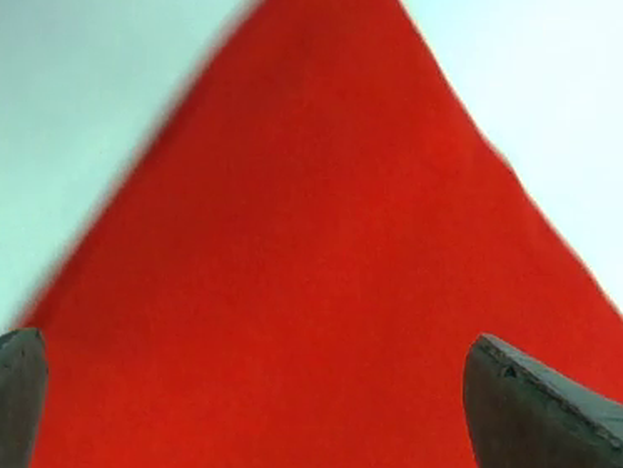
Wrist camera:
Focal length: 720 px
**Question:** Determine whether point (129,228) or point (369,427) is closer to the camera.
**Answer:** point (129,228)

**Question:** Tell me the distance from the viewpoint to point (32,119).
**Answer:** around 21 cm

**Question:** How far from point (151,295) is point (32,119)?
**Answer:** around 7 cm

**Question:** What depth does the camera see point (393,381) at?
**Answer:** around 30 cm

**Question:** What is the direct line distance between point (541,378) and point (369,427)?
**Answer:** around 19 cm

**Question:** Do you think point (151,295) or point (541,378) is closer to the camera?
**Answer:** point (541,378)

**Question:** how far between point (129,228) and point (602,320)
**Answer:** around 23 cm

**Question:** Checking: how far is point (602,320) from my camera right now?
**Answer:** around 35 cm

